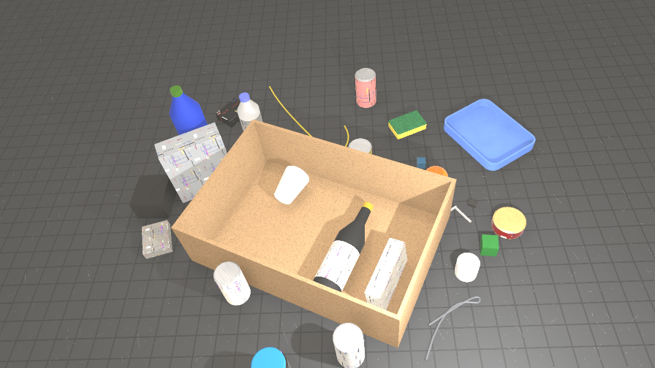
Less than 1 meter from the camera: is that where the sponge at (407, 124) is? True or false?
false
For this image, determine the depth of the bottle at (344, 252). In m, please.
1.25 meters
What depth does the camera see the box at (229, 113) at? In m, please.
1.67 meters
Farther one, the surface at (43, 312) or the surface at (240, 74)?
the surface at (240, 74)
